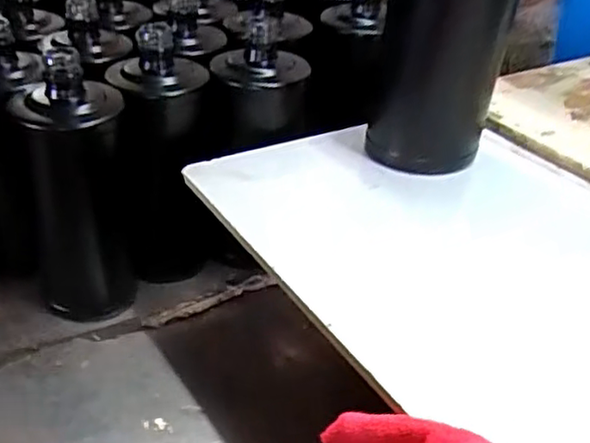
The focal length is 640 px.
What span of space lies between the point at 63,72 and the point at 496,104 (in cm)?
33.6

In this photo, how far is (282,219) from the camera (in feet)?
1.609

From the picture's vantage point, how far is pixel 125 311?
507 millimetres

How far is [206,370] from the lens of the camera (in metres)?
0.494

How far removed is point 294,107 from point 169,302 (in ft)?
0.599

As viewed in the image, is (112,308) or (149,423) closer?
(149,423)

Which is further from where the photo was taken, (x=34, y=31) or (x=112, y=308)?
(x=34, y=31)

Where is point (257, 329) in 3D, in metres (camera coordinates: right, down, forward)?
(-0.033, 0.089, 0.509)

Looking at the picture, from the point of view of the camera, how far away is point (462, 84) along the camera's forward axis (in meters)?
0.456

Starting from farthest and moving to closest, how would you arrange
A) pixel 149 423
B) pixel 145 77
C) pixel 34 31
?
pixel 34 31 → pixel 145 77 → pixel 149 423

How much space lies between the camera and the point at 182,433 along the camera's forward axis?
15.93 inches

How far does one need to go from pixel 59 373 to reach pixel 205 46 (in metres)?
0.293

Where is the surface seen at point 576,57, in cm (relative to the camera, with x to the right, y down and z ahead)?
(26.4, -14.9, 69.8)

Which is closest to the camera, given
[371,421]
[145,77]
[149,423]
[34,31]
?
[371,421]

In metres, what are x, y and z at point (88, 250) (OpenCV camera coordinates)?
(-0.180, 0.026, 0.537)

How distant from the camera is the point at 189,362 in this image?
0.492 metres

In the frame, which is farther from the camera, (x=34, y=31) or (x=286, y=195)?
(x=34, y=31)

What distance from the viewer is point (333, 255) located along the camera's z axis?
0.494 m

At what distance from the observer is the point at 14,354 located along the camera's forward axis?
0.453m

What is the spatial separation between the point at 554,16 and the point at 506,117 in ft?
0.872

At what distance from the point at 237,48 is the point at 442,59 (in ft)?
0.536

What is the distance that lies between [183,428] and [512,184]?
287 mm

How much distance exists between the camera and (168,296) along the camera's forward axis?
530 mm
